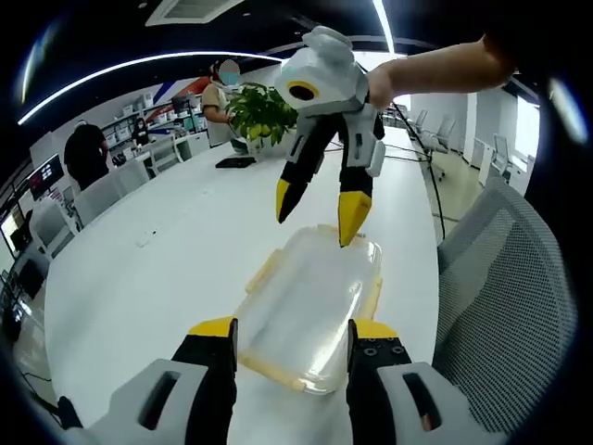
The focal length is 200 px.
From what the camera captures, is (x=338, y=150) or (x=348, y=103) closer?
(x=348, y=103)

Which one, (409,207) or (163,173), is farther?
(163,173)

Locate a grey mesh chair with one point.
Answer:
[505,297]

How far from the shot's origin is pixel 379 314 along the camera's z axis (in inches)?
8.31

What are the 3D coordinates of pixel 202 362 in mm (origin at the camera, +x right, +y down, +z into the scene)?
(-37, 54, 60)

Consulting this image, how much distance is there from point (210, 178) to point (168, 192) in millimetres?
176

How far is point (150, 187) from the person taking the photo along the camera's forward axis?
0.713 meters

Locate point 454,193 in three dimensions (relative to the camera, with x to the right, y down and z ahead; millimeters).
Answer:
(2301, -516, 2071)

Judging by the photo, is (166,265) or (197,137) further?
(197,137)

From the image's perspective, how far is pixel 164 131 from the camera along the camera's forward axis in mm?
4013

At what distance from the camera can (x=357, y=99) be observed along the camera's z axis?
138 millimetres

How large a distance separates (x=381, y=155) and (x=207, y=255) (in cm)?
31.0

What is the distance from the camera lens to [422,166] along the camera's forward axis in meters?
2.823

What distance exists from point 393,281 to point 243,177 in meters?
0.535

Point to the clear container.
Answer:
(310, 311)

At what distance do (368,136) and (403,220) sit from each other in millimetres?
273

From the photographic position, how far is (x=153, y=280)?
278mm

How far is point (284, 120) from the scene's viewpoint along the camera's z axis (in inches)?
25.87

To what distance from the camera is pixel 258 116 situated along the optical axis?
639 mm
